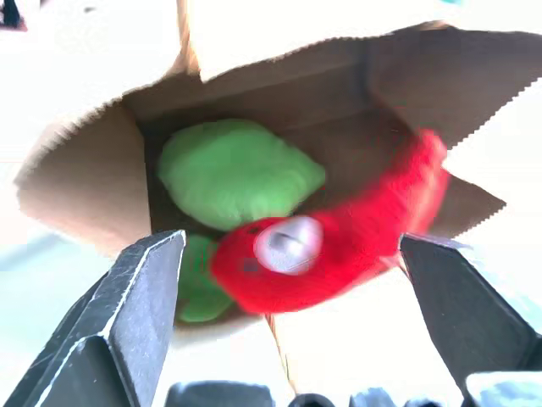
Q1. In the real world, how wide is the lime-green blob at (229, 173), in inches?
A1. 3.3 in

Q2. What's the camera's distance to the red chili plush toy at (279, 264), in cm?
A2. 13.6 cm

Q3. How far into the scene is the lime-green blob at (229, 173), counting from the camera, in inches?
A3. 7.4 in

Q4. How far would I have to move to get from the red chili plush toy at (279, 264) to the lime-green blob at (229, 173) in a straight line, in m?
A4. 0.071 m

